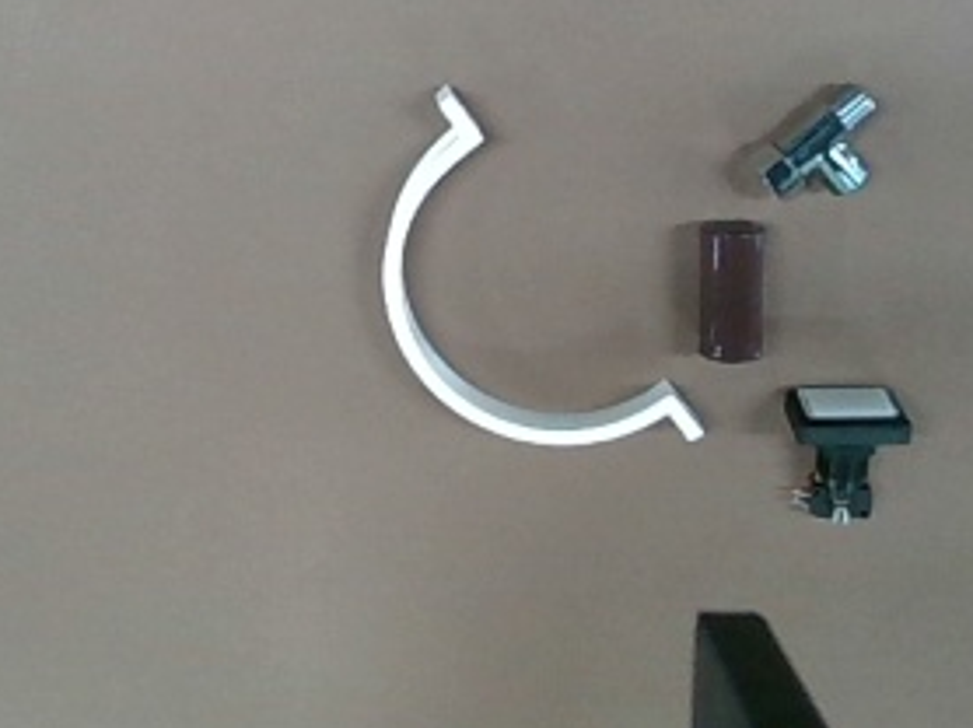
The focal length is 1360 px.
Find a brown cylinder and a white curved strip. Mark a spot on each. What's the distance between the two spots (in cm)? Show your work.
Brown cylinder: at (729, 239), depth: about 60.6 cm
White curved strip: at (659, 404), depth: about 62.7 cm
Gap in the image plane: about 8.2 cm
Depth gap = 62.7 - 60.6 = 2.1 cm
Straight-line distance = sqrt(gap in the image plane^2 + depth gap^2) = sqrt(8.2^2 + 2.1^2) = 8.5 cm
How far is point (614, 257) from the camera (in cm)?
63.9
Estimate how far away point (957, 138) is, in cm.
61.6
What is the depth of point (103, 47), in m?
0.638
